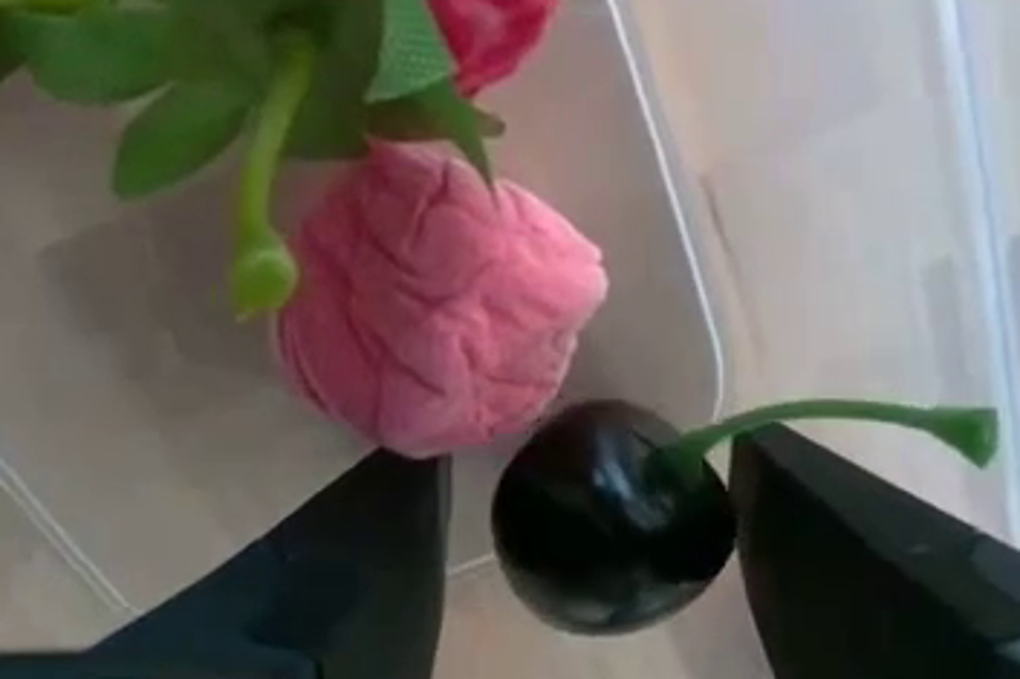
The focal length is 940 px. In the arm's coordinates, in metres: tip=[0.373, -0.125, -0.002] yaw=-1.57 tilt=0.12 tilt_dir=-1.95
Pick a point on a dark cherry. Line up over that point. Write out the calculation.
Dark cherry: pixel (611, 524)
Where the gripper would land: (604, 458)
Error right in the picture ~ -0.002 m
Error up in the picture ~ 0.000 m
Picture right, in the arm's axes = (cos(yaw), sin(yaw)) = (cos(-1.57), sin(-1.57)) = (0.001, -1.000)
Picture up, in the arm's axes = (-sin(yaw), cos(yaw)) = (1.000, 0.001)
Move = error right * picture right + error up * picture up = -0.002 * (0.001, -1.000) + 0.000 * (1.000, 0.001) = (0.000, 0.002) m
Target = tip + move = (0.373, -0.125) + (0.000, 0.002) = (0.373, -0.123) m
Distance to move = sqrt(0.000**2 + 0.002**2) = 0.002 m
Already lined up (within 0.02 m)? 0.002 < 0.02, so yes
